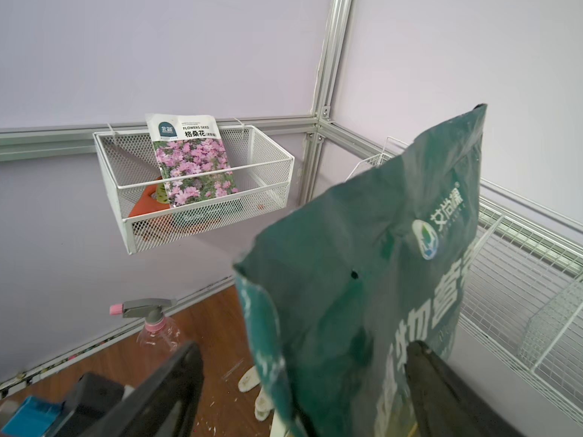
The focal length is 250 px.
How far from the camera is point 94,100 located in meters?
0.37

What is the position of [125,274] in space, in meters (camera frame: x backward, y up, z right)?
(-0.528, -0.105, -0.335)

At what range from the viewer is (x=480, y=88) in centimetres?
38.4

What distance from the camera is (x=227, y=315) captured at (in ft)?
2.01

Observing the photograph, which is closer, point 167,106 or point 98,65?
point 98,65

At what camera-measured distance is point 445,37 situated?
0.41 meters

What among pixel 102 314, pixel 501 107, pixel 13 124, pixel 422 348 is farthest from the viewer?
pixel 102 314

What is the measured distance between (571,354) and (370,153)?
1.509ft

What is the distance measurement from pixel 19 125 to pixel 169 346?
381 millimetres

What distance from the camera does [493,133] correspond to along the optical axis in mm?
384

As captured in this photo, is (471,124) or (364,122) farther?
(364,122)

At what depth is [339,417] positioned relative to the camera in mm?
73

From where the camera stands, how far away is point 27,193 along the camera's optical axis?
37.1 centimetres

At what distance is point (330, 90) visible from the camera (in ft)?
2.01

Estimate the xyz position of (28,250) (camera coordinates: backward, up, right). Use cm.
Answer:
(-40.7, -4.6, -40.4)

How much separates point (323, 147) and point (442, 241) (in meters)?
0.58

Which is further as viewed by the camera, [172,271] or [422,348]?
[172,271]

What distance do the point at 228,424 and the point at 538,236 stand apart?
1.888 feet

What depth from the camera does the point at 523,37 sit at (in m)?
0.33

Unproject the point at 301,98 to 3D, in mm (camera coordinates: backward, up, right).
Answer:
(-598, 268, 26)

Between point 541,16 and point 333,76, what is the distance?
370 mm

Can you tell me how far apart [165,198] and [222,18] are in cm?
29.4

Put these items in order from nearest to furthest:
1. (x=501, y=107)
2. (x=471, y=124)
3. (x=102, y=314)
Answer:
(x=471, y=124) → (x=501, y=107) → (x=102, y=314)
